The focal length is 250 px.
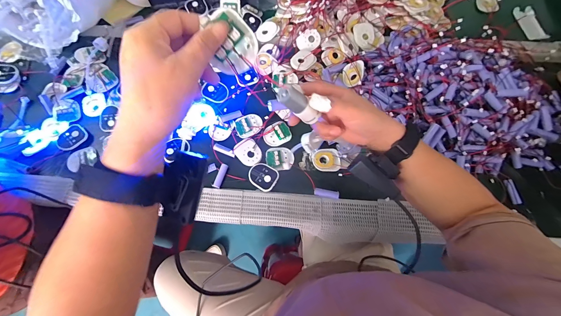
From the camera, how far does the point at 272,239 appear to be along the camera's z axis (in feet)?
3.691

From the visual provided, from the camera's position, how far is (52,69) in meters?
0.586

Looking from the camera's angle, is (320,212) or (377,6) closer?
(320,212)

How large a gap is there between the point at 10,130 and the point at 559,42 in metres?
1.220

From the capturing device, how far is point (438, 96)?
498mm

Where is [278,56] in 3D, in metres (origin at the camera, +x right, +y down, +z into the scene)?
(-0.004, -0.239, 0.595)

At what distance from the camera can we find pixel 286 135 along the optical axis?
21.48 inches

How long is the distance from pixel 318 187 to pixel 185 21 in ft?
1.234

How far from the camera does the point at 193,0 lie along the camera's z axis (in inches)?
24.82

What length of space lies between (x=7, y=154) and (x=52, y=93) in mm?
155

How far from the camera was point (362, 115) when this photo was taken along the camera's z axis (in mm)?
314

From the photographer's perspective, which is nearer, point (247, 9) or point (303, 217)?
point (303, 217)

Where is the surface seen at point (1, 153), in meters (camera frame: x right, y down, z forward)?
(-0.567, -0.008, 0.514)

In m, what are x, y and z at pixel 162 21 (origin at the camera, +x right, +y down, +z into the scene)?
(-0.093, -0.108, 0.199)

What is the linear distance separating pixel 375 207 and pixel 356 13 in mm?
450

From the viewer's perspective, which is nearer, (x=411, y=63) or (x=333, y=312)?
(x=333, y=312)

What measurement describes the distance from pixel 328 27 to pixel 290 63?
13.4cm

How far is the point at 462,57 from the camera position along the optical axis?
0.516m

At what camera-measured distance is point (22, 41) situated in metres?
0.609

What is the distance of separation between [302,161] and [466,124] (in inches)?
12.52

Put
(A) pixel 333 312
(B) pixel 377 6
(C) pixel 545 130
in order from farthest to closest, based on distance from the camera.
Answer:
(B) pixel 377 6
(C) pixel 545 130
(A) pixel 333 312

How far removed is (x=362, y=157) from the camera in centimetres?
34.3

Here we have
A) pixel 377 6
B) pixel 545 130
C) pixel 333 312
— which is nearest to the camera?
pixel 333 312
